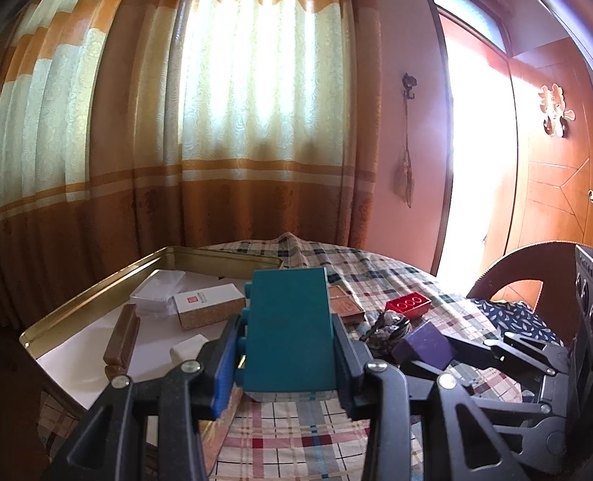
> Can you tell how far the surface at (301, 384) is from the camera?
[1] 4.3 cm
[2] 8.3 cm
2
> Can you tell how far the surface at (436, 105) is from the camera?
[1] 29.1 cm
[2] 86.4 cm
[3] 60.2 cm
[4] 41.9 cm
2
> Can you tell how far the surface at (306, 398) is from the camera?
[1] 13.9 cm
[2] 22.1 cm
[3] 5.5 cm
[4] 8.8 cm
4
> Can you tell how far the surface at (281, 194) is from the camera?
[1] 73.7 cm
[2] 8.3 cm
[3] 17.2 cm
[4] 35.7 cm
1
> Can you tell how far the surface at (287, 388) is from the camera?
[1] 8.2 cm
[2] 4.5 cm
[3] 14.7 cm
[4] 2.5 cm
1
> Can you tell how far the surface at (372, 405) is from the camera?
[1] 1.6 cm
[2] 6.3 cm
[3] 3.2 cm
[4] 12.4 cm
2
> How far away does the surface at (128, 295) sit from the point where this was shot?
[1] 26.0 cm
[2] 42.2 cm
1
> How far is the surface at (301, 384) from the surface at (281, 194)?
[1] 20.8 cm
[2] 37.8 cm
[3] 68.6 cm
3
